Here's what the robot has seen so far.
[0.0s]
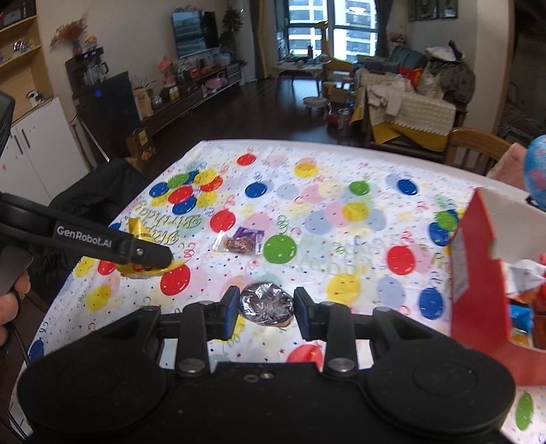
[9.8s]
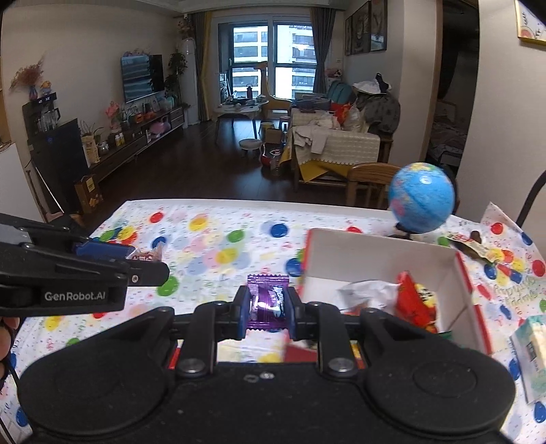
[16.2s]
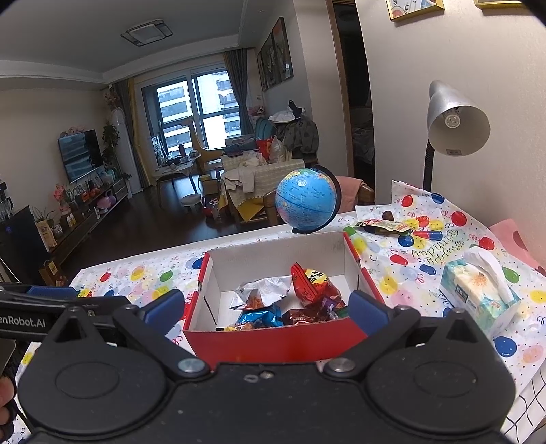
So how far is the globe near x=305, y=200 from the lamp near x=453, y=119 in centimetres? 36.2 cm
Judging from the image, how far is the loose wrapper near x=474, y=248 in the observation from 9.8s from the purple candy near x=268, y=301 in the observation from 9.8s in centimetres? 61.1 cm
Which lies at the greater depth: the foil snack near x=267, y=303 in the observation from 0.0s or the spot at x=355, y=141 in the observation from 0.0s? The spot at x=355, y=141 in the observation from 0.0s
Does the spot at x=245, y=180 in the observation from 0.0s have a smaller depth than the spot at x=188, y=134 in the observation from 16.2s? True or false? True
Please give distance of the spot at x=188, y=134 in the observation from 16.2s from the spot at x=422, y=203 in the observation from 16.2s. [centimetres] 493.2 cm
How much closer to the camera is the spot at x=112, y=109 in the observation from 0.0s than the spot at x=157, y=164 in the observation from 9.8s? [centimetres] 116.7 cm
